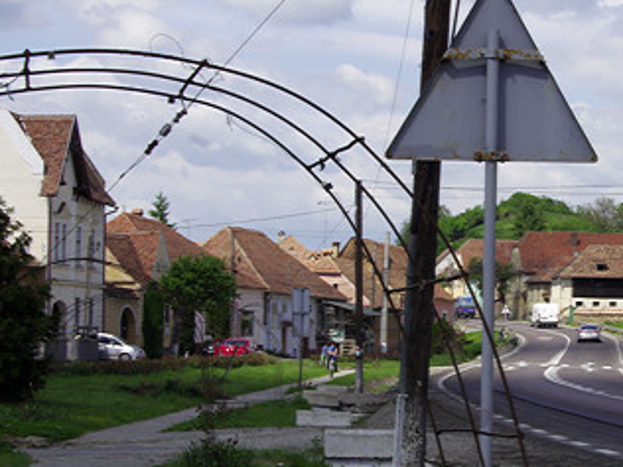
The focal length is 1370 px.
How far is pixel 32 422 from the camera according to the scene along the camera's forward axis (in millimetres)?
27530

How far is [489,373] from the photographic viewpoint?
5.92m

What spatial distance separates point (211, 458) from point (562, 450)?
16.2 feet

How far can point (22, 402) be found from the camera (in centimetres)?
3076

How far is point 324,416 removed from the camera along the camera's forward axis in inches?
883

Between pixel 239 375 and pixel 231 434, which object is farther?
pixel 239 375

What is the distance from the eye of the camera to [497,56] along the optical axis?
6.35 m

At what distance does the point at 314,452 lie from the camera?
856 inches

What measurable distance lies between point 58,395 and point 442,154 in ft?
105

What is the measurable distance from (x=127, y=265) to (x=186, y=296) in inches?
283

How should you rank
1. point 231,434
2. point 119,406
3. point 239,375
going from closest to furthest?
point 231,434, point 119,406, point 239,375

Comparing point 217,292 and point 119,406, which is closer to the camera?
point 119,406

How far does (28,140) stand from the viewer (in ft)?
216

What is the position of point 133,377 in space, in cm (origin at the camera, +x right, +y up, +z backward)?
(-622, -506, -4914)

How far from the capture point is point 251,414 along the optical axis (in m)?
33.6

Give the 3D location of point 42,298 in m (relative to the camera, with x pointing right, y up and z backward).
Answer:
(-5.93, -1.45, -31.30)

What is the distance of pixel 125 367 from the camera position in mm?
54108

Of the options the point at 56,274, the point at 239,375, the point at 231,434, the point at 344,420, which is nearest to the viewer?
the point at 344,420

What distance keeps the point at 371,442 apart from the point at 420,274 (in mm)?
4252

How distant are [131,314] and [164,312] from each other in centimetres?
376

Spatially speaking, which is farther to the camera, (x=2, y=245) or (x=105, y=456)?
(x=2, y=245)

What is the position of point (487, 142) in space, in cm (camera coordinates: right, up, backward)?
(82, 42, -635)

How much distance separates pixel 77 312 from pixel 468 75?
6301 cm
